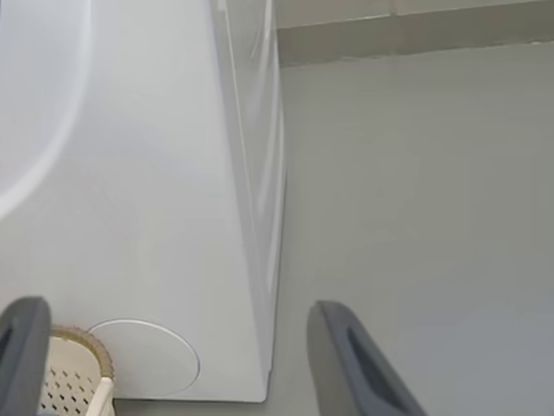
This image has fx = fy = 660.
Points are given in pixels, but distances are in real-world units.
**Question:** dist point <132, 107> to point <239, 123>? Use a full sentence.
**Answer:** As the crow flies, point <132, 107> to point <239, 123> is 7.1 cm.

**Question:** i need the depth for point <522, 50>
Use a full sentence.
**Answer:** From the look of it, point <522, 50> is 111.3 cm from the camera.

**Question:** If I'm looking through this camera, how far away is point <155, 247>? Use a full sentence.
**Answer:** The camera depth at point <155, 247> is 46.3 cm.

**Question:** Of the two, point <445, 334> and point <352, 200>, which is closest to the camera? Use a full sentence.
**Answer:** Of point <445, 334> and point <352, 200>, the shallower in depth is point <445, 334>.

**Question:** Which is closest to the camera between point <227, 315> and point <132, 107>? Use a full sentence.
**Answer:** Weighing point <227, 315> against point <132, 107> for camera distance, the nearer is point <132, 107>.

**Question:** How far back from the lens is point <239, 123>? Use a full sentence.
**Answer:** The camera sees point <239, 123> at a depth of 42.6 cm.

